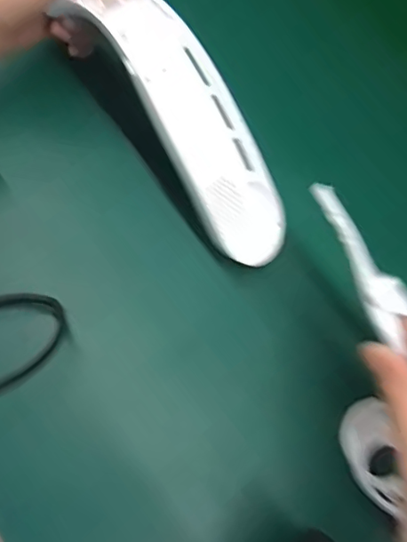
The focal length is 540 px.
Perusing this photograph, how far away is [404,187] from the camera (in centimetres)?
50.1

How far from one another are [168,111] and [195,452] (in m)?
0.199

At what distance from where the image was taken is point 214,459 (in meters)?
0.325

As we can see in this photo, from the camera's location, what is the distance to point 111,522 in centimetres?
31.8

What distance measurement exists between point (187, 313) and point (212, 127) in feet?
0.388

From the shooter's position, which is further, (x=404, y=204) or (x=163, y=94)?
(x=404, y=204)

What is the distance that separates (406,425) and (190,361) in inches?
5.78

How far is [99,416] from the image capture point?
0.339 metres

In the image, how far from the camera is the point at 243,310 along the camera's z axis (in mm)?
348

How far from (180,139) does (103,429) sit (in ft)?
0.600

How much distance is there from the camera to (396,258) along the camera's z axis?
19.68 inches

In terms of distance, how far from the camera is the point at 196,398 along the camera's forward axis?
0.338 meters

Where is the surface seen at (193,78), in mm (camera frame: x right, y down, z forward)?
(-7, -112, 308)

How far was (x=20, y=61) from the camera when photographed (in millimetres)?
369

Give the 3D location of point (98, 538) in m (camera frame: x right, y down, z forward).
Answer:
(-0.061, 0.151, 0.314)

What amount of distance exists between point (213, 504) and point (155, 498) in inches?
1.34

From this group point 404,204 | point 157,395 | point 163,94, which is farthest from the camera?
point 404,204

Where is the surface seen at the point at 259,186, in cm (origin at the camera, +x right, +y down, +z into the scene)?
(3.2, -5.2, 32.9)

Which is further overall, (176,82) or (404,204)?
(404,204)

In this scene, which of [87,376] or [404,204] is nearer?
[87,376]

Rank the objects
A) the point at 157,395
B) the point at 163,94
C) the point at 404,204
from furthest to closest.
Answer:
the point at 404,204
the point at 157,395
the point at 163,94

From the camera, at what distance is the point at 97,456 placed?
13.09 inches
